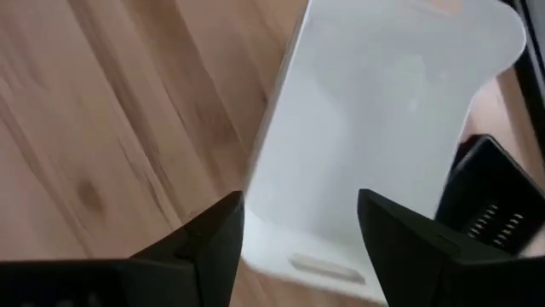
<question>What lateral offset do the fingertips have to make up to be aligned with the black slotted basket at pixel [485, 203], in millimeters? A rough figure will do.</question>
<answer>right: 225 mm</answer>
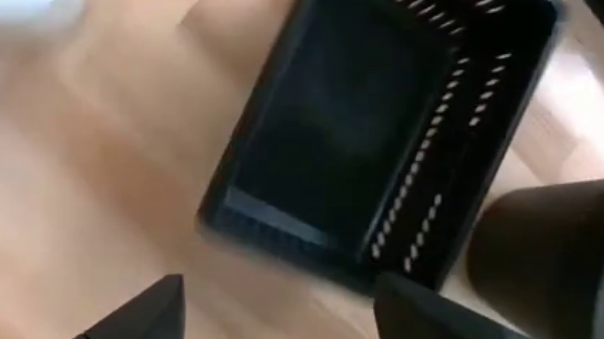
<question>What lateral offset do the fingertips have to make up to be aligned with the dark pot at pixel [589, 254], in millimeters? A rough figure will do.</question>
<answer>right: 140 mm</answer>
